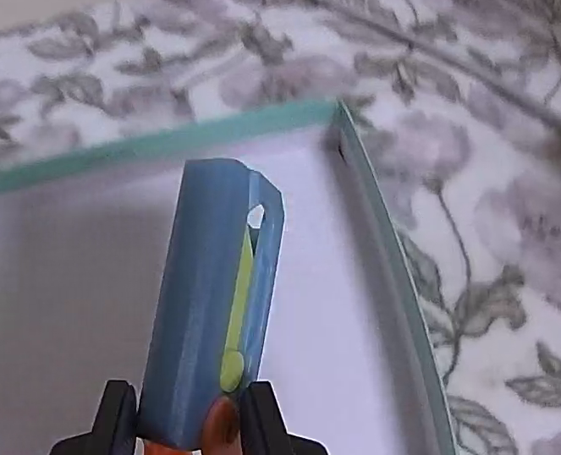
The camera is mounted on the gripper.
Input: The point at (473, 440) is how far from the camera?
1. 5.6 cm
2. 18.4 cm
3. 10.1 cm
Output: 2
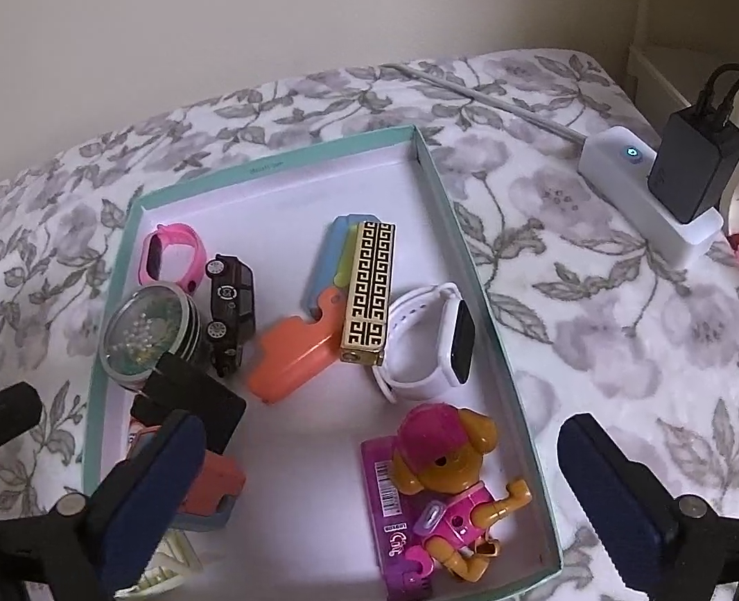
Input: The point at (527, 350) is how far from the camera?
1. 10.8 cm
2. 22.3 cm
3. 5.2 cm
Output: 2
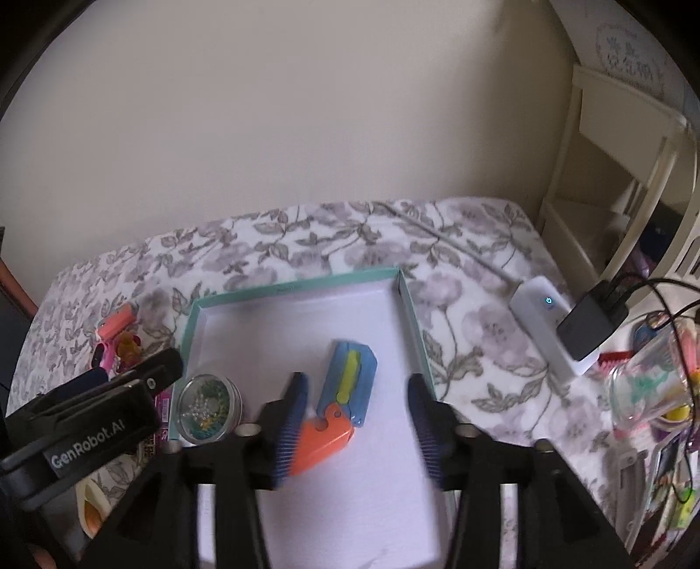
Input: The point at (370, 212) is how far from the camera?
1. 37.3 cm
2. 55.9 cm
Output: 1
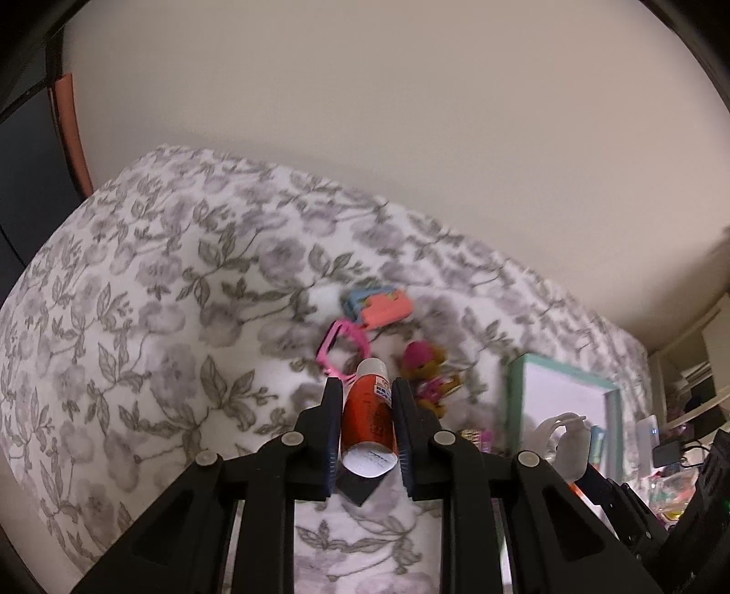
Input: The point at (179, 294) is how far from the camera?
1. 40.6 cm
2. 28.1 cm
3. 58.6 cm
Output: 2
